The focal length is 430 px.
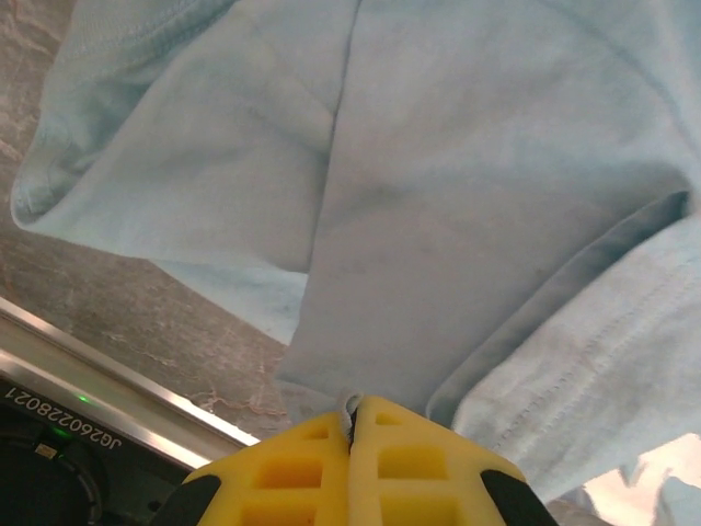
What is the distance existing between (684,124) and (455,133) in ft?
0.262

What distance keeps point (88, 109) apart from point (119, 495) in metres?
0.158

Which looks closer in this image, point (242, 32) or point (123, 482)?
point (242, 32)

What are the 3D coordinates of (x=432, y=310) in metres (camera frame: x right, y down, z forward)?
(0.033, 0.018, 0.165)

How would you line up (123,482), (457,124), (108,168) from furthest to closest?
1. (123,482)
2. (457,124)
3. (108,168)

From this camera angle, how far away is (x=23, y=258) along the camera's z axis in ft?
0.498

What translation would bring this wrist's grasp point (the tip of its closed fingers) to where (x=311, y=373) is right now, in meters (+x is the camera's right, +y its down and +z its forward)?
(-0.014, 0.007, 0.070)

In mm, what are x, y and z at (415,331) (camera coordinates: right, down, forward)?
(27, 26, 166)

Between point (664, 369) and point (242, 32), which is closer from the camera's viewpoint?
point (242, 32)

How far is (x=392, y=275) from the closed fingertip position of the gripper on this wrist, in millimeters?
75

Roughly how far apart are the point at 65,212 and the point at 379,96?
10.0 centimetres

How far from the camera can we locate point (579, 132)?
0.147 metres

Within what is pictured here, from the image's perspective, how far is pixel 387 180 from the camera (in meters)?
0.148

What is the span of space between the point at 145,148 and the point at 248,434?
0.127m

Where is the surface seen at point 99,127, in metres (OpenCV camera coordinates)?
(-0.074, -0.041, 0.128)

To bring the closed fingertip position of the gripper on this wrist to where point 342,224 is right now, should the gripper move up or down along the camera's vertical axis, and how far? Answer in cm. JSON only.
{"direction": "up", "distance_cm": 4.9}

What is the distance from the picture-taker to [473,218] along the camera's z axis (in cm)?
15.6

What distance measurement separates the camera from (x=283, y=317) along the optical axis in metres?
0.163

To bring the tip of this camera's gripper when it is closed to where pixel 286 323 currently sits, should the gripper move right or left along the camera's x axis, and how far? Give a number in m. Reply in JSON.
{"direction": "left", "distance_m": 0.024}

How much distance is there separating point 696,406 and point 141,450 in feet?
0.731

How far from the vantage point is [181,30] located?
4.96 inches

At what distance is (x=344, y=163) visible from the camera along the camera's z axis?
0.478 ft

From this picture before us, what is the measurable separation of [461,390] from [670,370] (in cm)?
7.6

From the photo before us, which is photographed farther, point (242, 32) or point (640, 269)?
point (640, 269)

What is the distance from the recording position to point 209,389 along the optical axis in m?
0.179

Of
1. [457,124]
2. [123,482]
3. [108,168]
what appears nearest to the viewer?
[108,168]

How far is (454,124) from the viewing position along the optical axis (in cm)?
14.4
